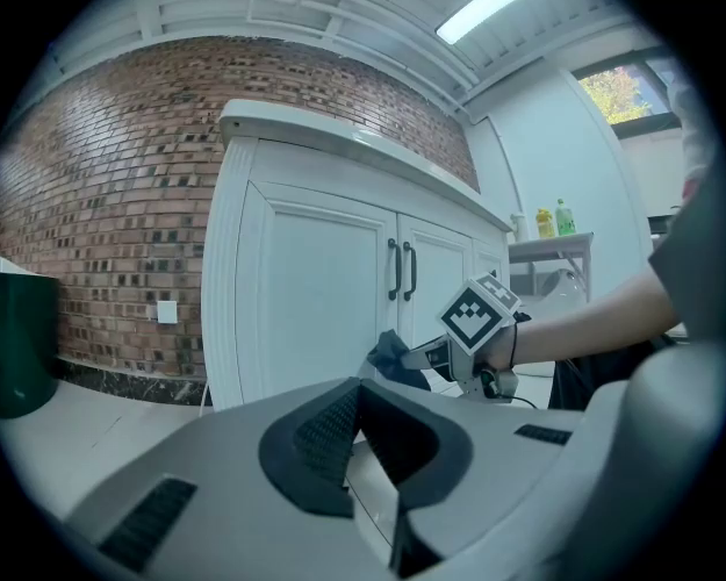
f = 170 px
camera-to-spot at pixel (419, 153) distance (cm) ... 118.4
the spot at pixel (451, 227) camera range (cm) ... 47.7
3D dist the spot at pixel (419, 153) to the spot at pixel (310, 210) (cm) ... 142.9
the spot at pixel (310, 210) z distance from camera (cm) ... 29.4
proximity winner the spot at pixel (237, 249) vs the spot at pixel (410, 205) ... spot at pixel (237, 249)
farthest of the spot at pixel (429, 255) and the spot at pixel (275, 342) ... spot at pixel (429, 255)
